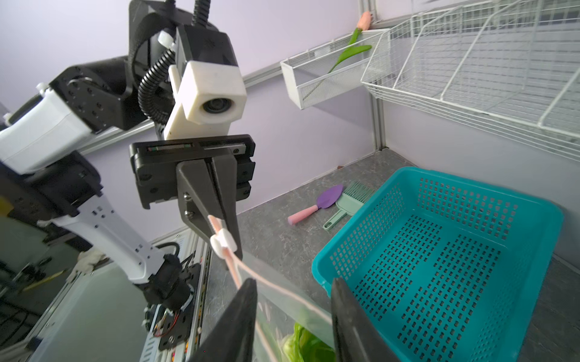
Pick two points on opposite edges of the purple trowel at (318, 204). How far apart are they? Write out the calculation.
True span ~ 20.8 cm
Edge pixels: (290, 224), (342, 188)
Apparent span = sqrt((342 - 290)**2 + (224 - 188)**2) = 63 px
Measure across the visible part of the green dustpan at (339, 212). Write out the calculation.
True span ~ 18.7 cm
Edge pixels: (324, 229), (365, 185)
Apparent span = sqrt((365 - 324)**2 + (229 - 185)**2) = 60 px
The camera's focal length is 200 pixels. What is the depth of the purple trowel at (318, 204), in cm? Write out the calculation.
Depth = focal length * true span / apparent span = 200 * 20.8 / 63 = 66.0 cm
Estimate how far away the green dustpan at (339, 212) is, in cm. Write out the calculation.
Depth = focal length * true span / apparent span = 200 * 18.7 / 60 = 62.3 cm
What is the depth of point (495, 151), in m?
0.420
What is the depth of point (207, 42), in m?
0.115
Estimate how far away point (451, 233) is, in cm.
45.1
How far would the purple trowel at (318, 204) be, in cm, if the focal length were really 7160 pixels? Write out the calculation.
Depth = focal length * true span / apparent span = 7160 * 20.8 / 63 = 2363.9 cm
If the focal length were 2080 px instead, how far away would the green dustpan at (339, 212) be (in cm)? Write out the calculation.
Depth = focal length * true span / apparent span = 2080 * 18.7 / 60 = 648.3 cm
